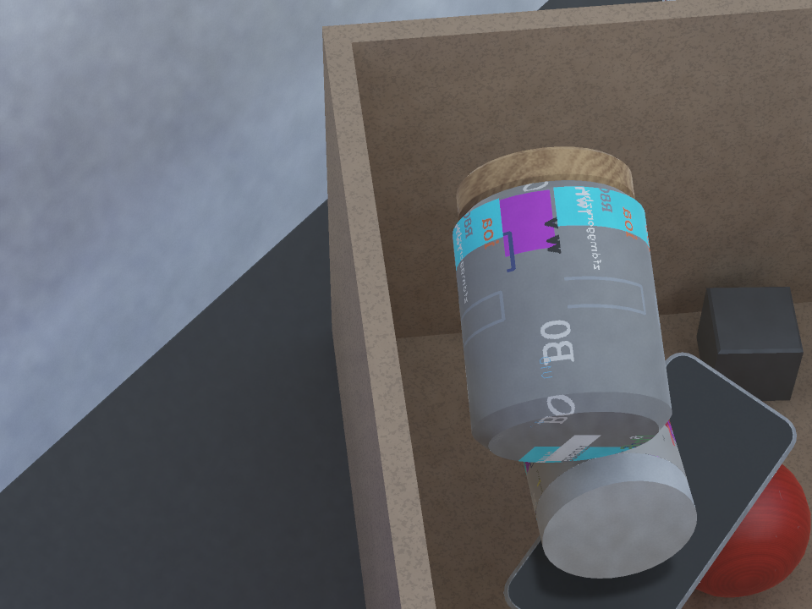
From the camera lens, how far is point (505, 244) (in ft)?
2.441

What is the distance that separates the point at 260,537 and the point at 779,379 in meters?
0.279

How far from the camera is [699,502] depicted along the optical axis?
0.860m

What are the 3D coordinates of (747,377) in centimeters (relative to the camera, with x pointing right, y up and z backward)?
(17.6, -3.8, -97.6)

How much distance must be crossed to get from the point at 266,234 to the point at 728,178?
37.2cm

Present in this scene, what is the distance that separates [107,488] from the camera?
3.143ft

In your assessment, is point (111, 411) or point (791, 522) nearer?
point (791, 522)

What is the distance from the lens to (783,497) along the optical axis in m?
0.874

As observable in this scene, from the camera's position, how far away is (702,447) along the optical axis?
0.867m

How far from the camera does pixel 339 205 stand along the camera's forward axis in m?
0.839

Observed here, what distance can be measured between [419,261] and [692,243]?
0.471 ft

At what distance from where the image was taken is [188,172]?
1106 mm

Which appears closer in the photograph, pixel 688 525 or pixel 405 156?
pixel 688 525

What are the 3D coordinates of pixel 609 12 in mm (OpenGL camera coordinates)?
(93, 134, -863)

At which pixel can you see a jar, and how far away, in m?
(558, 307), 0.728 m

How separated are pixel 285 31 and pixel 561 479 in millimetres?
425

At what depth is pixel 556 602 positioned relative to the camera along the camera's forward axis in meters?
0.849

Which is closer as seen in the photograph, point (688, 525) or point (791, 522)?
point (688, 525)
